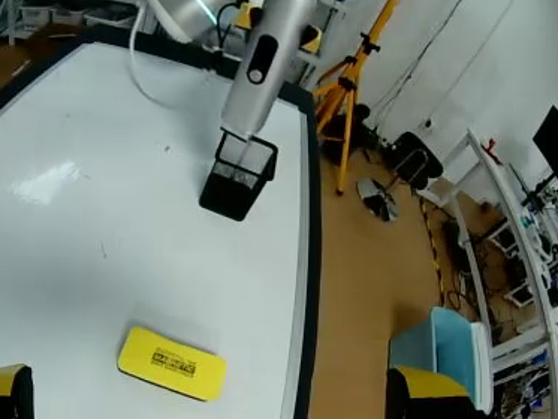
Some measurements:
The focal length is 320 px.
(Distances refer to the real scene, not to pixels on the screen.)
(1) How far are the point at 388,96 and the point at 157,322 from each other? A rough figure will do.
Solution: Estimated: 2.7 m.
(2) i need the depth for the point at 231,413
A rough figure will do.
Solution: That's 0.3 m.
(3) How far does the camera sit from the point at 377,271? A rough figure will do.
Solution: That's 1.8 m.
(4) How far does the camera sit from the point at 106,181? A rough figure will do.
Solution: 0.4 m, roughly.
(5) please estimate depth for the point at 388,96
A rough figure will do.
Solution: The camera is 2.5 m from the point at 388,96.
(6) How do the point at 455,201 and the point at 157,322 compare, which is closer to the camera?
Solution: The point at 157,322, it seems.
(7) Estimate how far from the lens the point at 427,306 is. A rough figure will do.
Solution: Roughly 1.8 m from the viewpoint.
